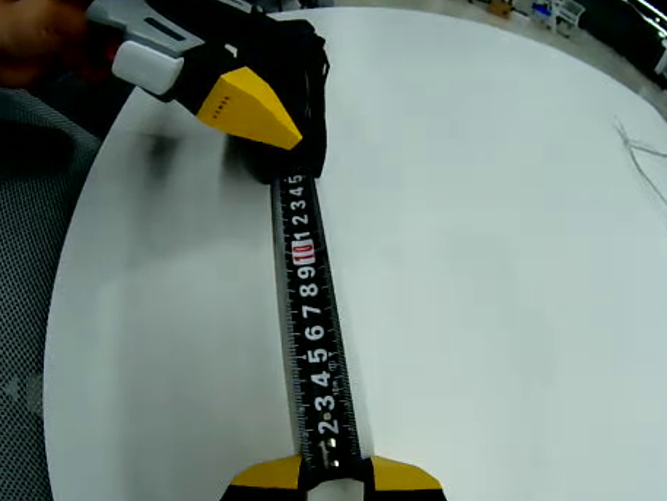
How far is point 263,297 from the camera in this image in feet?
0.468

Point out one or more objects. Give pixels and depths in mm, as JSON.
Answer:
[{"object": "case", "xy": [299, 83], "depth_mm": 160}, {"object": "blade", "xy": [311, 324], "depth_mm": 120}]

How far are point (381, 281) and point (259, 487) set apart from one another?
4.08 inches

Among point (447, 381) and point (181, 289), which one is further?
point (181, 289)

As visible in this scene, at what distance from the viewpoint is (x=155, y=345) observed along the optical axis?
133 mm

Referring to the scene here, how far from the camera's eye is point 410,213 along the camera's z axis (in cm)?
16.2

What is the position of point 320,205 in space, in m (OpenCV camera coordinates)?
(-0.007, -0.025, 0.166)

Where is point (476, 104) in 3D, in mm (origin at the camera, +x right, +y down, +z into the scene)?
(113, -123, 212)

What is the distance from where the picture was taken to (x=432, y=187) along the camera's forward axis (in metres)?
0.170

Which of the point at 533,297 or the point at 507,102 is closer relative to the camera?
the point at 533,297

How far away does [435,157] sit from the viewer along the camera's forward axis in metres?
0.182

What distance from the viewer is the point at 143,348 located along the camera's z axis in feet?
0.433

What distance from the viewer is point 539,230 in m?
0.158

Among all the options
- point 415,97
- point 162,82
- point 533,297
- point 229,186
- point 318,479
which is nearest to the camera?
point 318,479

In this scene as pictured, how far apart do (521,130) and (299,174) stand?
178 millimetres

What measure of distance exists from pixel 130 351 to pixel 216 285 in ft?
0.200

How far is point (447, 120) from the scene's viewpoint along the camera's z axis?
0.655ft

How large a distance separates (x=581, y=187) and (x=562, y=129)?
0.073m
